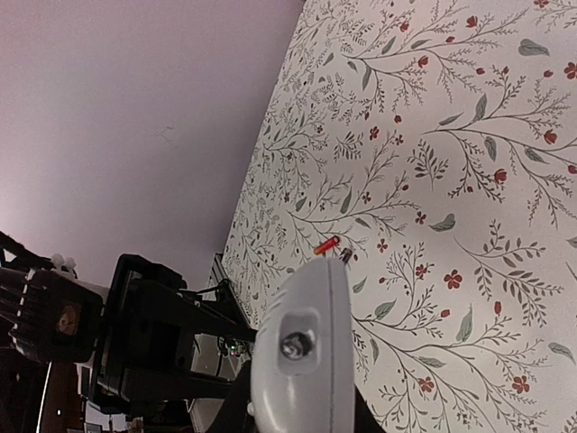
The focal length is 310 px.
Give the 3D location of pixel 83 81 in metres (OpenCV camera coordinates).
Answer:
(-0.461, -0.298, 0.536)

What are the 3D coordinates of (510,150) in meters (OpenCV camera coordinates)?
(0.176, -0.052, 0.198)

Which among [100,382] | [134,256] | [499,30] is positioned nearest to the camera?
[100,382]

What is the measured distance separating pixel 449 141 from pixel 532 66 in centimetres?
10.7

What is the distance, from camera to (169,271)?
199 millimetres

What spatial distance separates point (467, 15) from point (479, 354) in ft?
1.056

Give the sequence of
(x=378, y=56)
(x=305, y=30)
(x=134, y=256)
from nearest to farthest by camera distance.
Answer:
(x=134, y=256) < (x=378, y=56) < (x=305, y=30)

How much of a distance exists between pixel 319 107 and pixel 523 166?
34.4 cm

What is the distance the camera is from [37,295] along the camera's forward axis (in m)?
0.082

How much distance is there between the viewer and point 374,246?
32.0 centimetres

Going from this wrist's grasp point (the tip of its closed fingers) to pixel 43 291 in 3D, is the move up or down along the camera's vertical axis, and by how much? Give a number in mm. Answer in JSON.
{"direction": "up", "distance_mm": 25}

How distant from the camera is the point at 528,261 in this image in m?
0.174

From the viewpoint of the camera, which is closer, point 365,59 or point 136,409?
point 136,409

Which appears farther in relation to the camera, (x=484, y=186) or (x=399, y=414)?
(x=399, y=414)

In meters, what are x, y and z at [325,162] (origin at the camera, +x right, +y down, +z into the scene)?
(0.051, -0.075, 0.433)

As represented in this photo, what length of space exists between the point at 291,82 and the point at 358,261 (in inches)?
16.36

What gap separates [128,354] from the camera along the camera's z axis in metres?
0.141

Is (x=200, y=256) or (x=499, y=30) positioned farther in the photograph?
(x=200, y=256)

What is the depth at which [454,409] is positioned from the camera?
192 mm

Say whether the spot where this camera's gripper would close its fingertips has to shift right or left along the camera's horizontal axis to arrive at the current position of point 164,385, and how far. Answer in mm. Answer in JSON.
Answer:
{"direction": "left", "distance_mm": 68}

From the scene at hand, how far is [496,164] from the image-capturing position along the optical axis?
20.9 centimetres

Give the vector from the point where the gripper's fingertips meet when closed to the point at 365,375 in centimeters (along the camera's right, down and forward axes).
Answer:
(7.9, 11.7, 19.6)

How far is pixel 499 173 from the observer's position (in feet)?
0.675

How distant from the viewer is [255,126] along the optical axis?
0.739 m

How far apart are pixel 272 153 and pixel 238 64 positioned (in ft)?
0.858

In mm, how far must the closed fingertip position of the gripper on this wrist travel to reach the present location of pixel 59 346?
95

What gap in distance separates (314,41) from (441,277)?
0.500 m
